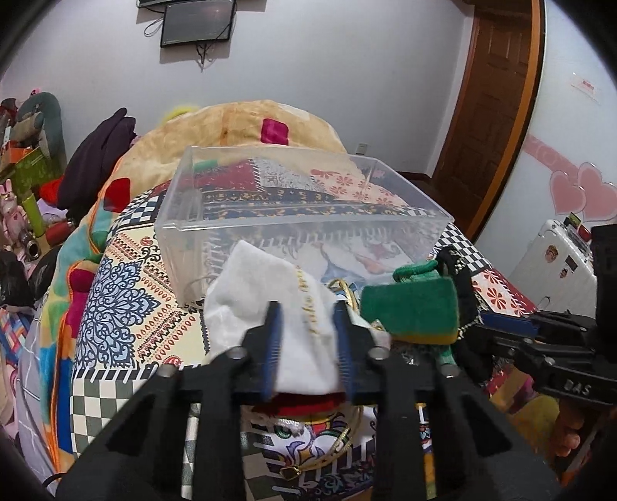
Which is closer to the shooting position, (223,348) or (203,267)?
(223,348)

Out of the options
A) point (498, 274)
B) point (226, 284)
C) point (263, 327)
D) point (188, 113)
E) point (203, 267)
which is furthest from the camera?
point (188, 113)

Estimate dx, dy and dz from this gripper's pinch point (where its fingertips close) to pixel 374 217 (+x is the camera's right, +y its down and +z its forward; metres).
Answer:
(0.048, -0.058, 0.039)

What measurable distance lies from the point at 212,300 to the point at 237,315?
0.017 metres

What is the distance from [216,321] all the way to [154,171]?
1.744 feet

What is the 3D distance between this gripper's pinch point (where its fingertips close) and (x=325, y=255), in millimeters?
60

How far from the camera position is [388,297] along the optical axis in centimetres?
13.4

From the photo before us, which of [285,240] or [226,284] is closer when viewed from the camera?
[226,284]

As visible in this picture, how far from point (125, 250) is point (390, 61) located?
1878 mm

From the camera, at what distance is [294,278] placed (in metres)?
0.121

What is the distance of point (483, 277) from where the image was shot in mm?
271

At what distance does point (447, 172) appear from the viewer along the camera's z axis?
1.847 metres

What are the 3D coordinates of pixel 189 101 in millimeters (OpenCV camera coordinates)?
(-697, -862, 1057)

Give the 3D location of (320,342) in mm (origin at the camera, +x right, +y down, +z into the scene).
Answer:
(5, 43, 103)

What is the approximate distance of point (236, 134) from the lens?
0.573 meters

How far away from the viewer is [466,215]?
170.2 centimetres

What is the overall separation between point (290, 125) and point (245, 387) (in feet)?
2.372

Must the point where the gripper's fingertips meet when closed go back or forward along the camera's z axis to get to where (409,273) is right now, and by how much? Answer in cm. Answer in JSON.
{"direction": "forward", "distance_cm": 3.4}

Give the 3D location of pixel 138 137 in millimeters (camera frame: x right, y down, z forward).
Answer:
(-589, -386, 592)

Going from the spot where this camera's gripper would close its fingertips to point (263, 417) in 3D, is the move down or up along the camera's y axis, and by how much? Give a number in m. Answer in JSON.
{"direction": "down", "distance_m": 0.065}

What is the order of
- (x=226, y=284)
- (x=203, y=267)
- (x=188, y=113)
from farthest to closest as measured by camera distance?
1. (x=188, y=113)
2. (x=203, y=267)
3. (x=226, y=284)

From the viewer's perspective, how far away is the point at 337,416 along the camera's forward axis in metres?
0.121

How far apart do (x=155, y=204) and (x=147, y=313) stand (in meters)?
0.180

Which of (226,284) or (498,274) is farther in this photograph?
(498,274)

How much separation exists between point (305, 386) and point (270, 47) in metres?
1.545

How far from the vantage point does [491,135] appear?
4.264 feet

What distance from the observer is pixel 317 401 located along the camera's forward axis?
0.104 meters
